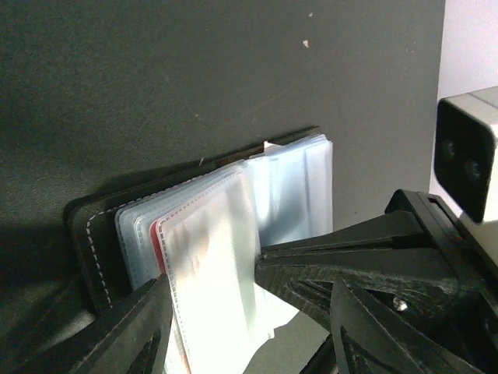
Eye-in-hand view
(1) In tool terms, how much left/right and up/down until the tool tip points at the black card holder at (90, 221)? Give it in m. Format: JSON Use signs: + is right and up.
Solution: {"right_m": -0.048, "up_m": 0.023}
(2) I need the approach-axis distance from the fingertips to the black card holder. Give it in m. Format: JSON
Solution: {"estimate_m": 0.005}
